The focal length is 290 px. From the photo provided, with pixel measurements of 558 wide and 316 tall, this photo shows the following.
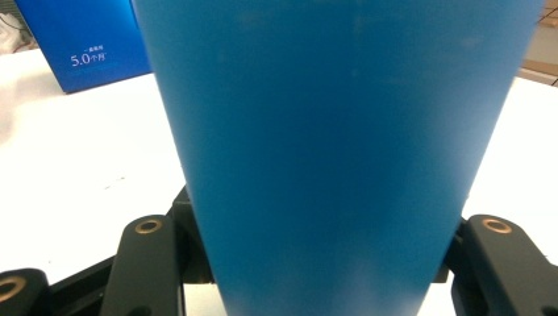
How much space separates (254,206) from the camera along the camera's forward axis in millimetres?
53

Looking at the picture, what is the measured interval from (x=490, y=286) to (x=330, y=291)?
0.032 metres

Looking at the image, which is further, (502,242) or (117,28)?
(117,28)

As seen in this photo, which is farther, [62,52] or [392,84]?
[62,52]

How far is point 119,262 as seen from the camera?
2.44 inches

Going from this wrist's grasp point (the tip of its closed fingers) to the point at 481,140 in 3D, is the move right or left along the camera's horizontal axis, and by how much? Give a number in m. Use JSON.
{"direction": "right", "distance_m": 0.026}

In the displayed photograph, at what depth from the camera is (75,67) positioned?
1.292 ft

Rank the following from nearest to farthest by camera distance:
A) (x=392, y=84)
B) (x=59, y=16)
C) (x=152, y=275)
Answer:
(x=392, y=84) → (x=152, y=275) → (x=59, y=16)

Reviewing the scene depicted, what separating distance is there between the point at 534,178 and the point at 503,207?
4.1 centimetres

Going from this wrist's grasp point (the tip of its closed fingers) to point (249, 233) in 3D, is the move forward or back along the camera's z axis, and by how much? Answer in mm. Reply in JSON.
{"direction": "back", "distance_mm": 55}

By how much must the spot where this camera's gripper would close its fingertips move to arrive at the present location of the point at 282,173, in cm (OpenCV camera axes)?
(-0.8, -0.4, -6.5)

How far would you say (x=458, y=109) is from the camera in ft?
0.140

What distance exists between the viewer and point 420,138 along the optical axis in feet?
0.144

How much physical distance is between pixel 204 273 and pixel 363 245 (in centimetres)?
4.9

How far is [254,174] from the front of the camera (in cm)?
4.9

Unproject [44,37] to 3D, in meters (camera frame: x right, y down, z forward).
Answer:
(-0.303, -0.155, 0.368)

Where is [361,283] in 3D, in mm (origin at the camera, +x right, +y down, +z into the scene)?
(18, 27, 62)

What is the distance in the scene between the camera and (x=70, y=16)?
0.373 meters

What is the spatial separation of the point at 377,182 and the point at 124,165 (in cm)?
25.5

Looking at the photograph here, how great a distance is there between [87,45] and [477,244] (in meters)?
0.483

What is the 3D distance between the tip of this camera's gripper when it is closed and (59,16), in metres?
0.432

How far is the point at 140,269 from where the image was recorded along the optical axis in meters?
0.060

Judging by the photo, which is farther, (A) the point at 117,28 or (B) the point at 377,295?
(A) the point at 117,28

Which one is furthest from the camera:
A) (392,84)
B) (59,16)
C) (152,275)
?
(59,16)

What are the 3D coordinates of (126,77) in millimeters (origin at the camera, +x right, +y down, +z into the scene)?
(-231, -123, 433)

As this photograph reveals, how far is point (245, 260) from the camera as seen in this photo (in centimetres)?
6.3

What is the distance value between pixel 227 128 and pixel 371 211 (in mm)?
29
